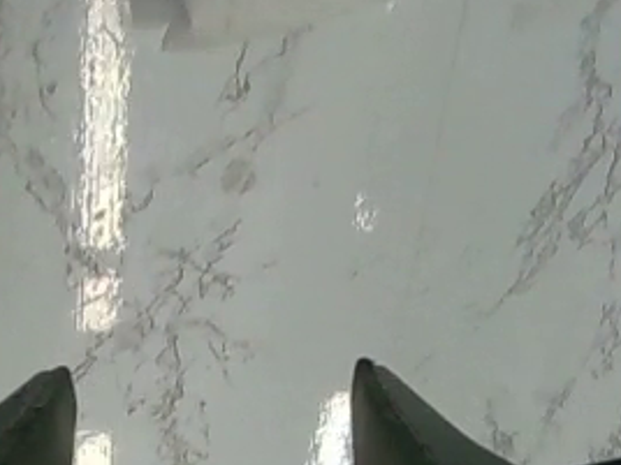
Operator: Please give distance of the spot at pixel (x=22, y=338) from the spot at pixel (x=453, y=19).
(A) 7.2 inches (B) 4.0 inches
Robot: A
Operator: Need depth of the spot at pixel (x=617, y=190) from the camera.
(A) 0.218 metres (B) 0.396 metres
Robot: B
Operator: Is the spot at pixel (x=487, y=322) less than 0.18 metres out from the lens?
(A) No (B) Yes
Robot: A
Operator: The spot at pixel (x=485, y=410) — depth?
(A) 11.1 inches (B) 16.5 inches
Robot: B
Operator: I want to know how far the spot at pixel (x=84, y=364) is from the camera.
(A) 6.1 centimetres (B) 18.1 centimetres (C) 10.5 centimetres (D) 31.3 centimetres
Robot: D
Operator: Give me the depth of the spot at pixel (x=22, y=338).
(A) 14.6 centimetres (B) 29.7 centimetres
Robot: B
